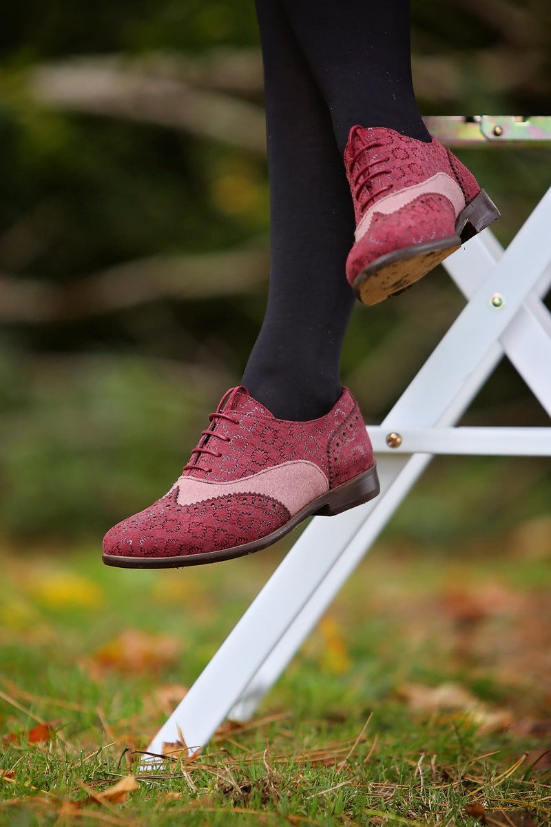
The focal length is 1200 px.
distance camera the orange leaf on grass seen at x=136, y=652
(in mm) Around 1604 millimetres.
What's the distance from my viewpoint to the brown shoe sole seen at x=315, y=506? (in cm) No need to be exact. Estimated at 105 centimetres.
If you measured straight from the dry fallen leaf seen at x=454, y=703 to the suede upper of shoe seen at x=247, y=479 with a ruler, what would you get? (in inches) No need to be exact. That's roughly 20 inches.
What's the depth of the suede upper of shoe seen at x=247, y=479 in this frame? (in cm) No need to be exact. 102 centimetres from the camera.
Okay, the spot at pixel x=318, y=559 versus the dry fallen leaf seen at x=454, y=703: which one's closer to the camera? The spot at pixel x=318, y=559 is nearer.
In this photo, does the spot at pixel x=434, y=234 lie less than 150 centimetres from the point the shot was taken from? Yep
